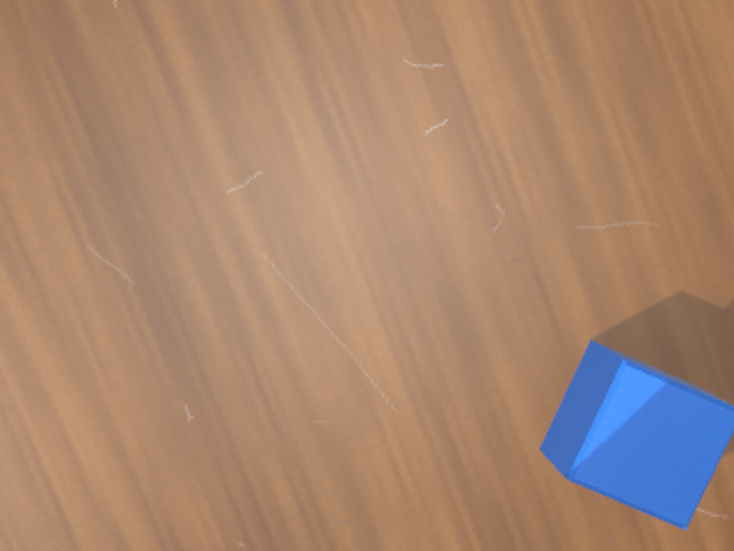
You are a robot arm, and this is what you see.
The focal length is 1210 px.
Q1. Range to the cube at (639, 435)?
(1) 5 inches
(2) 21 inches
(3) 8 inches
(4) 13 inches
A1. (3)

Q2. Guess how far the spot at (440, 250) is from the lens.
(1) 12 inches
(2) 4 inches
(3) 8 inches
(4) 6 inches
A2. (3)

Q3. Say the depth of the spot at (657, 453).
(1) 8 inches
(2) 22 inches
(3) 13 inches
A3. (1)

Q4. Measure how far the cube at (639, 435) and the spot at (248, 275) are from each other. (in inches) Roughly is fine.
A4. 3 inches

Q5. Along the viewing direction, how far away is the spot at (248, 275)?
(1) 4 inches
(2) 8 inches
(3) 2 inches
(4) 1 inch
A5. (2)

